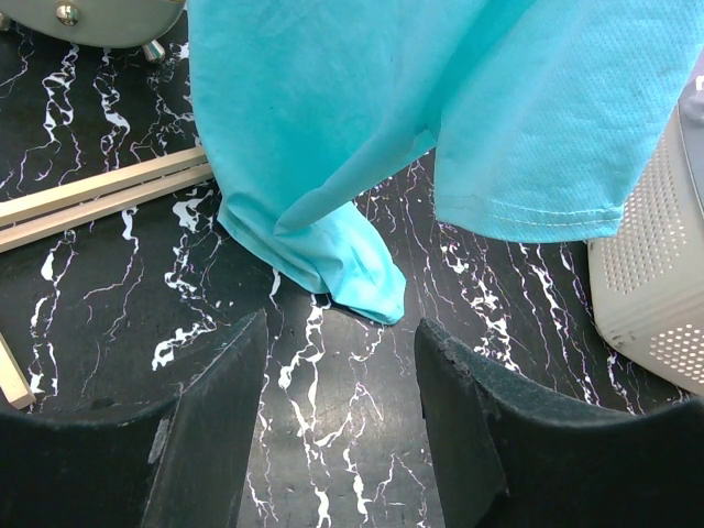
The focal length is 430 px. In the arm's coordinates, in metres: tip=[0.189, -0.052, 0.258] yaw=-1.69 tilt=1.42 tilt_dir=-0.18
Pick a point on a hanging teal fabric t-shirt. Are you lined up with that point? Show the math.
Hanging teal fabric t-shirt: at (363, 99)
Going straight down, the gripper lands at: (238, 437)
Gap right in the picture ≈ 0.025 m
Gap up in the picture ≈ 0.167 m
Picture right, in the arm's axes = (cos(yaw), sin(yaw)) = (cos(-1.69), sin(-1.69)) = (-0.119, -0.993)
Picture up, in the arm's axes = (-sin(yaw), cos(yaw)) = (0.993, -0.119)
Move = gap right × picture right + gap up × picture up = 0.025 × (-0.119, -0.993) + 0.167 × (0.993, -0.119) = (0.163, -0.045) m
Goal = tip + move = (0.189, -0.052) + (0.163, -0.045) = (0.352, -0.097) m
Distance to move = √(0.163² + (-0.045)²) = 0.169 m
Lined up (within 0.02 m)? 0.169 ≥ 0.02, so no
